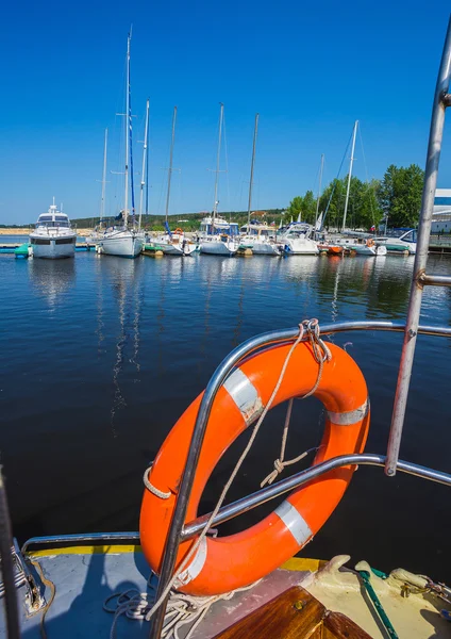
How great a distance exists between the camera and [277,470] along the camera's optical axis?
212cm

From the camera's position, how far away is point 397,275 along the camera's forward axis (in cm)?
2647

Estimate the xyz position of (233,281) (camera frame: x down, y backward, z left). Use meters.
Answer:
(-2.01, -20.56, -0.43)

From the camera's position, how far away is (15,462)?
14.2 feet

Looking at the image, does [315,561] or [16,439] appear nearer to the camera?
[315,561]

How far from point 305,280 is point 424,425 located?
16.7m

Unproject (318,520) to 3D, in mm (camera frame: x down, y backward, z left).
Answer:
(1256, -2416, -583)

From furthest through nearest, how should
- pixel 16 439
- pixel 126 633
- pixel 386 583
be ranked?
pixel 16 439
pixel 386 583
pixel 126 633

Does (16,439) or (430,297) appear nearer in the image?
(16,439)

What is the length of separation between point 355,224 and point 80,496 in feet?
223

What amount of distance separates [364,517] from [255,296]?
12.6 m

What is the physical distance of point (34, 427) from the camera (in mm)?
5039

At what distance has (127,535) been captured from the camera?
2.34 m

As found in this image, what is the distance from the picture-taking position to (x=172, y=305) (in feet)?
45.4

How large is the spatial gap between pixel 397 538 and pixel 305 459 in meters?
1.33

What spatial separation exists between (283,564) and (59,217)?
3009cm

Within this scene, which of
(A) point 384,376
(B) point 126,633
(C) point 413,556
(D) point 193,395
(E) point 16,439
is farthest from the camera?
(A) point 384,376

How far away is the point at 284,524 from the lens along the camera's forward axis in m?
2.32

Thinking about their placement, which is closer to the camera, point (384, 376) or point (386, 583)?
point (386, 583)

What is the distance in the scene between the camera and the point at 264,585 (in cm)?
228

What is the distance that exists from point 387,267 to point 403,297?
16.1 metres

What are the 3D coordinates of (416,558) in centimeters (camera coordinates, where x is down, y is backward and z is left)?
(209, -337, -167)

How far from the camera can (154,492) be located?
69.8 inches
